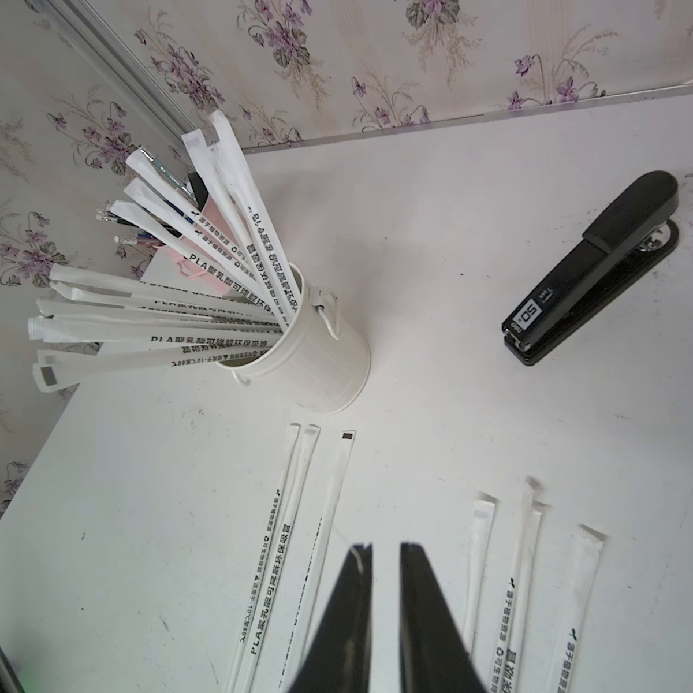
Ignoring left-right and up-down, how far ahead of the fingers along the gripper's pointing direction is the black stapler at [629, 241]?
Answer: The approach-axis offset between the TCP and the black stapler at [629, 241] is 20.7 centimetres.
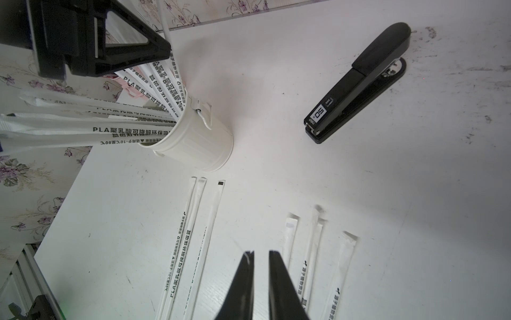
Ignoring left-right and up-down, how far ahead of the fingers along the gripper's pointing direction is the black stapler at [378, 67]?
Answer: The approach-axis offset between the TCP and the black stapler at [378, 67] is 16.6 centimetres.
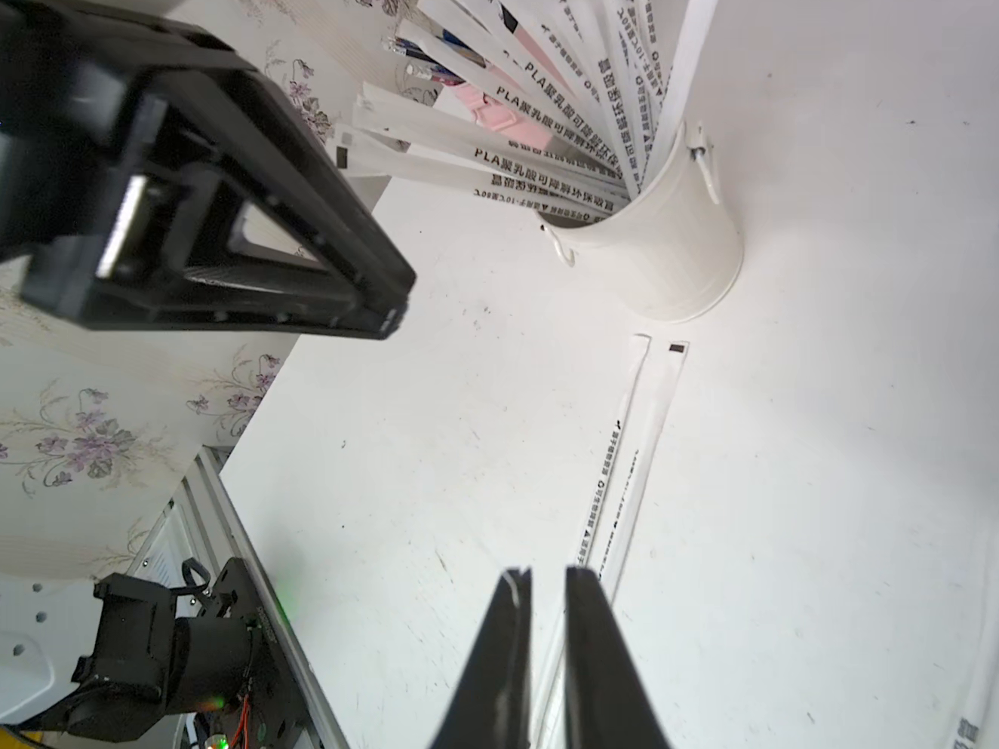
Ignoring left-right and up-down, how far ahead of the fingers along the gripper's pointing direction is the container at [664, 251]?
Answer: The approach-axis offset between the TCP and the container at [664, 251] is 20.5 centimetres.
